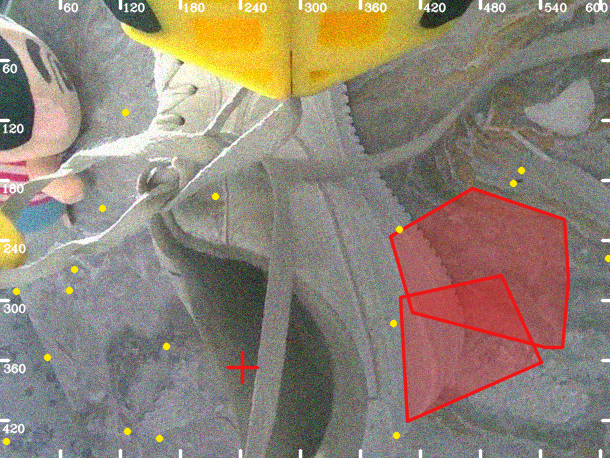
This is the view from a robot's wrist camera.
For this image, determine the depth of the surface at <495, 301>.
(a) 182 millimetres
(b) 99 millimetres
a

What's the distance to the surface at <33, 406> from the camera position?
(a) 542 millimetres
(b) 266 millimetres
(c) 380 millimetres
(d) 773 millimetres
a

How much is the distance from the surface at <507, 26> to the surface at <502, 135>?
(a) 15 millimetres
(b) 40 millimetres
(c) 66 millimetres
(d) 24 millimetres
b

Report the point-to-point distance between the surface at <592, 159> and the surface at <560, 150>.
11 millimetres

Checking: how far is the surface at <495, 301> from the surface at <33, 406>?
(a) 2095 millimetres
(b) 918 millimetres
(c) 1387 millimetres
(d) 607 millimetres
d

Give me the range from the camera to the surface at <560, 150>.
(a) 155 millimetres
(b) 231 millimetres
a

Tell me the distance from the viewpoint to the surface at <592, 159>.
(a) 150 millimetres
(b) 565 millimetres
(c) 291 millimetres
a

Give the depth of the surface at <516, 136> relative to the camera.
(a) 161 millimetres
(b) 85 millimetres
a

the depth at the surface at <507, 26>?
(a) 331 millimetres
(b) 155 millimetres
b

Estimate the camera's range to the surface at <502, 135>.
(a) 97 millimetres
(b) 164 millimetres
b

